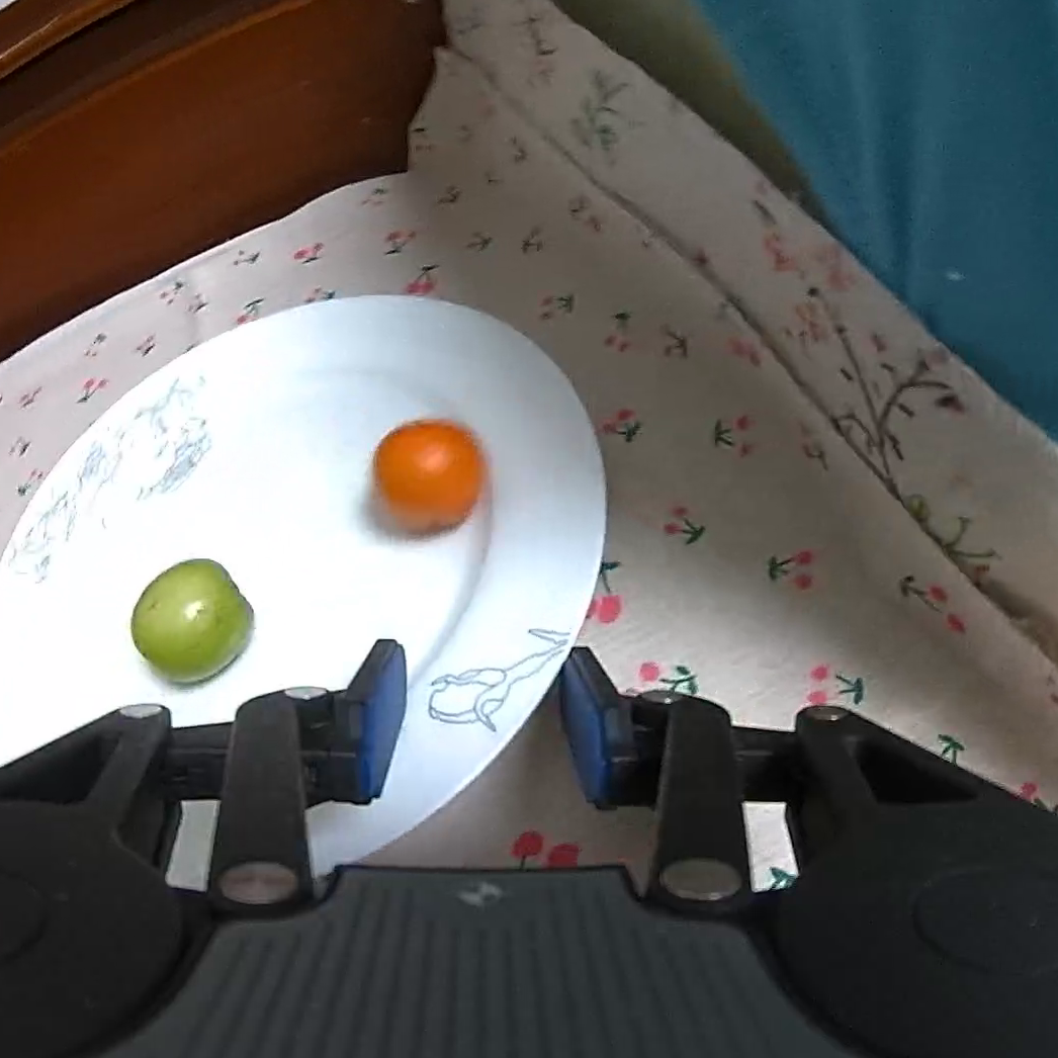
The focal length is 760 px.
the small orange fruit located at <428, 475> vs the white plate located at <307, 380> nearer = The small orange fruit
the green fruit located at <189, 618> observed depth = 16.6 centimeters
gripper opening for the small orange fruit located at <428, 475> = 2.9 centimeters
